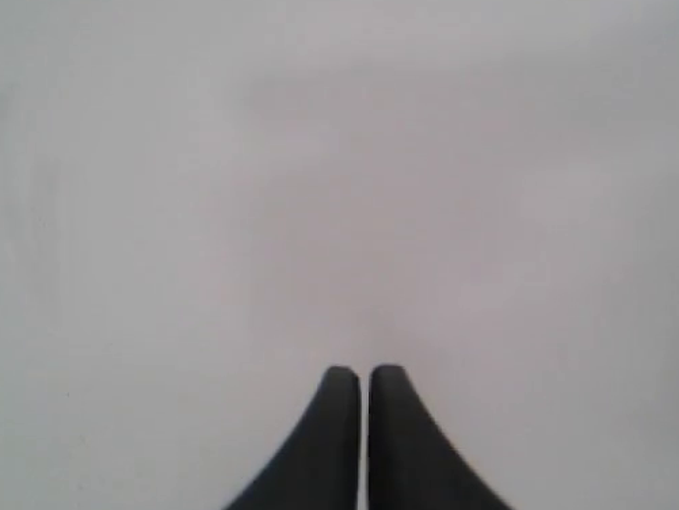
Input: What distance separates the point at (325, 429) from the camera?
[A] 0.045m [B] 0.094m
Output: [B] 0.094m
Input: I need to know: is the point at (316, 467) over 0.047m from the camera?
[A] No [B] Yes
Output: [B] Yes
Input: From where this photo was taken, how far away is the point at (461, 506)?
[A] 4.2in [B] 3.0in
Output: [B] 3.0in
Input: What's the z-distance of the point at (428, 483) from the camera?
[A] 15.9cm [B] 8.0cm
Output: [B] 8.0cm
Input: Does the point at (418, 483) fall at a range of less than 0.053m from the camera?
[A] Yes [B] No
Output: [B] No
